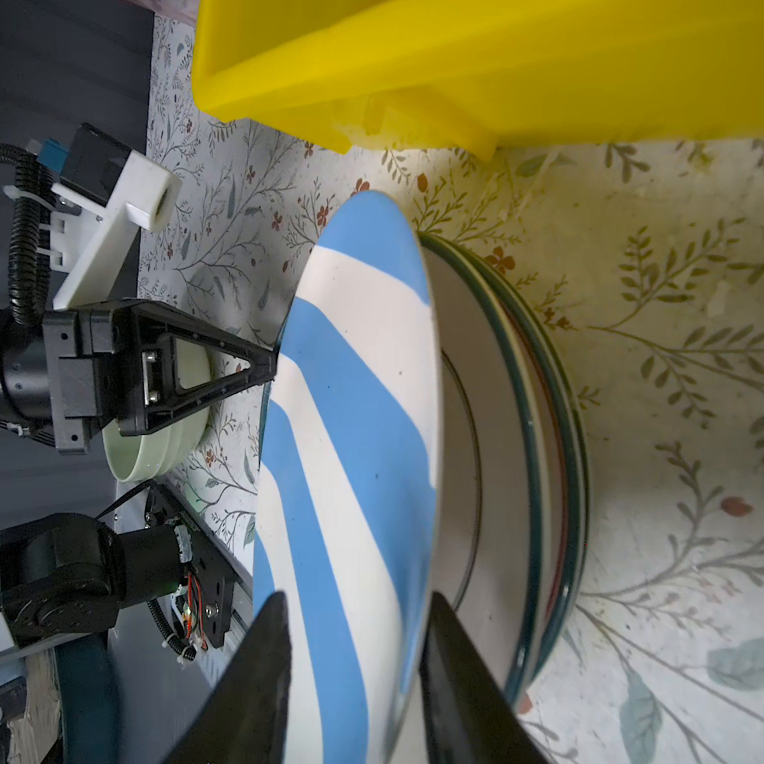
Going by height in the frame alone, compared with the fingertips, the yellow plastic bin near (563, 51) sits higher.
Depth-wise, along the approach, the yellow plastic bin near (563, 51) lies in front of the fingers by 1.2 in.
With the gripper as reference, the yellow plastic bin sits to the right.
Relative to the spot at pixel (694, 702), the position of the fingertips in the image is higher.
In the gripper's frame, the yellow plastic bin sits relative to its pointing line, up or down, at 4.0 in up.
